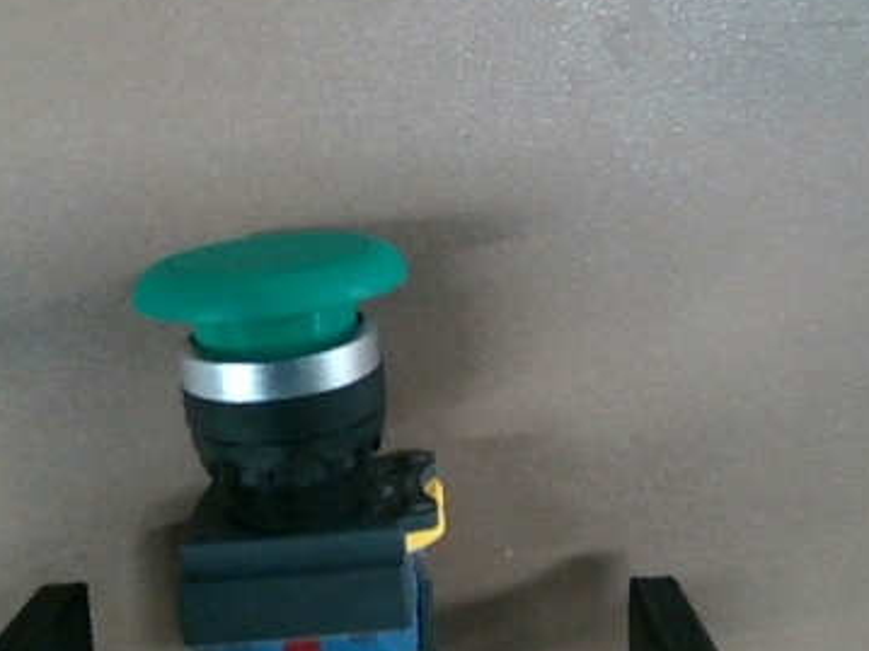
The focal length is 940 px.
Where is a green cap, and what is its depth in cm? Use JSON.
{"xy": [262, 296], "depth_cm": 12.6}
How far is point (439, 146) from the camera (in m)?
0.151
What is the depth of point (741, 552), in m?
0.159
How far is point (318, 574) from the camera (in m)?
0.130
